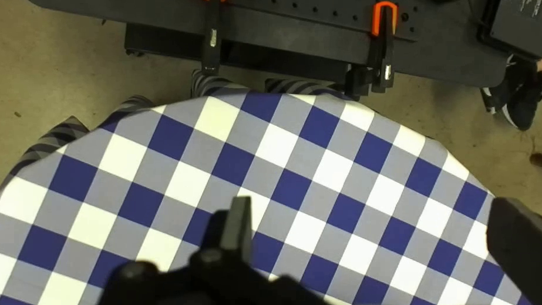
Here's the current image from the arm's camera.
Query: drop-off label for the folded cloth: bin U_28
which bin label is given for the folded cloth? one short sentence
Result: The folded cloth goes in bin U_28.
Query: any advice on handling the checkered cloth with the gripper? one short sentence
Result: Pinch it gently at an edge and lift slowly so it doesn't bunch up or snag.
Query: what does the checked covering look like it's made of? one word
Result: Fabric
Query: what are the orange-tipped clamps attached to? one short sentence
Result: They're on the edge of the dark table or bench at the top of the view.
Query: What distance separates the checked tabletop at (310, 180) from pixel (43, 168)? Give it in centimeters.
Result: 32 cm
